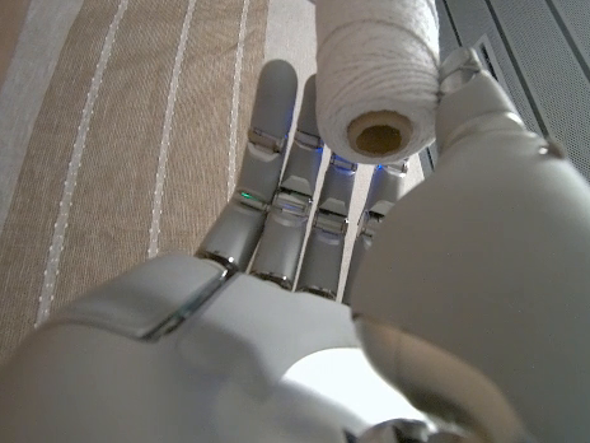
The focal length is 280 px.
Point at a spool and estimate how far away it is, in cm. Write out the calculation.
Location: (378, 63)
Edge pixels: (315, 75), (439, 75)
Apparent span = 439 - 315 = 124 px
Physical span: about 4.2 cm
Distance from the camera = focal length * physical span / apparent span = 280 * 4.2 / 124 = 9.5 cm
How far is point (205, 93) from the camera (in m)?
0.55
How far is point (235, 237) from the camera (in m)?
0.10
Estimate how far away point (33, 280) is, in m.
0.34
